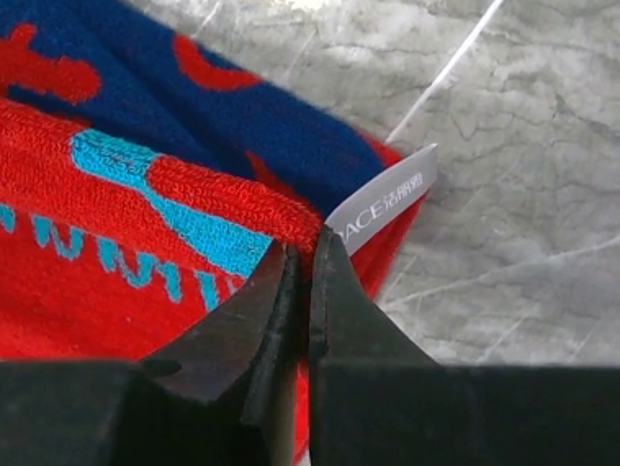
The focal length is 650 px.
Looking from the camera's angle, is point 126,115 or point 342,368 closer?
point 342,368

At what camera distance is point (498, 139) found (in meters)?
0.210

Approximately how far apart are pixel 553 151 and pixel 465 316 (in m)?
0.064

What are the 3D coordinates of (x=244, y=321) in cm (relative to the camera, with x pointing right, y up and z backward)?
(-0.9, -1.2, -9.4)

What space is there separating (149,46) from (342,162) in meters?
0.077

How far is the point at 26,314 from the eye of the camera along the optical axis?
246 millimetres

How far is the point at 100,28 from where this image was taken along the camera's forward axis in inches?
8.46

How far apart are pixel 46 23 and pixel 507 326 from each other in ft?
0.616

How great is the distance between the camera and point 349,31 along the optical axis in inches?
8.25

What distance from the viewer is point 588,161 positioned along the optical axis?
0.681 feet

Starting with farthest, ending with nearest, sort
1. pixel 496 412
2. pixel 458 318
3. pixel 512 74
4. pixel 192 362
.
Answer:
pixel 458 318 → pixel 512 74 → pixel 192 362 → pixel 496 412

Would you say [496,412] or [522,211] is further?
[522,211]

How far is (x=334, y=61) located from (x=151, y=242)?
9.3 cm

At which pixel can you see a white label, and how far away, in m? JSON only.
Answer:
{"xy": [381, 210], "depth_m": 0.169}

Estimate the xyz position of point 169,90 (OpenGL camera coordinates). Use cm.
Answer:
(-4.7, 4.7, -21.2)

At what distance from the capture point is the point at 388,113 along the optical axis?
0.214m

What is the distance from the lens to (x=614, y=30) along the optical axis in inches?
7.74

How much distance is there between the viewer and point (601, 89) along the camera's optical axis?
7.93 inches
